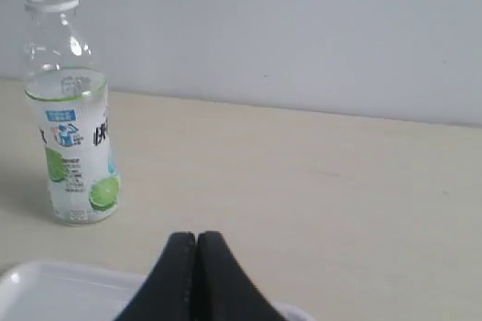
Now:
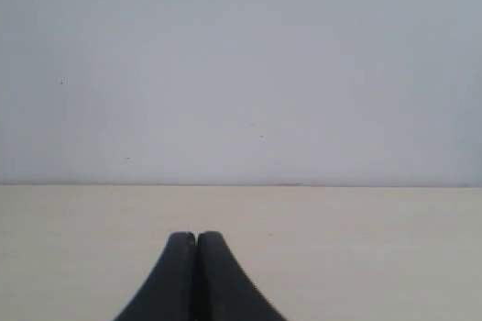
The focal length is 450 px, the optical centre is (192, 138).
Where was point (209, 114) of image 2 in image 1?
[375, 32]
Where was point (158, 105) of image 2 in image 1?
[311, 16]
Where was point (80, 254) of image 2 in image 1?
[210, 189]
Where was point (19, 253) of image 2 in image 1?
[148, 178]
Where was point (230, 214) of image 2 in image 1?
[387, 161]
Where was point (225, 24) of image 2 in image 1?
out of view
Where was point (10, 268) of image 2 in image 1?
[139, 194]
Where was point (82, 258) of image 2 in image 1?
[212, 194]
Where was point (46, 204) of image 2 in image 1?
[173, 121]
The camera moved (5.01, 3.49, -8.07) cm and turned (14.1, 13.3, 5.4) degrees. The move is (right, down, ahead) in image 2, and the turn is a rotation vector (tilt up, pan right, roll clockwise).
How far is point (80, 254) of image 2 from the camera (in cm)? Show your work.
Match in image 1: (210, 189)
Lens distortion: small
Without the rotation = (210, 189) rotated by (-14.1, -13.3, -5.4) degrees = (113, 312)
Parallax in y = 312 - 254 = 58 px
Pixels from centre = 312 - 138 = 174 px
Depth = (focal length * move down - pixels from centre * move ahead) / parallax = (450 * 3.49 - 174 * (-8.07)) / 58 = (1570.5 - (-1404.18)) / 58 = 2974.68 / 58 = 51.3 cm
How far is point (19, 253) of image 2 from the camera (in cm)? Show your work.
Match in image 1: (148, 178)
Lens distortion: small
Without the rotation = (148, 178) rotated by (-14.1, -13.3, -5.4) degrees = (42, 310)
Parallax in y = 310 - 253 = 57 px
Pixels from centre = 310 - 138 = 172 px
Depth = (focal length * move down - pixels from centre * move ahead) / parallax = (450 * 3.49 - 172 * (-8.07)) / 57 = (1570.5 - (-1388.04)) / 57 = 2958.54 / 57 = 51.9 cm
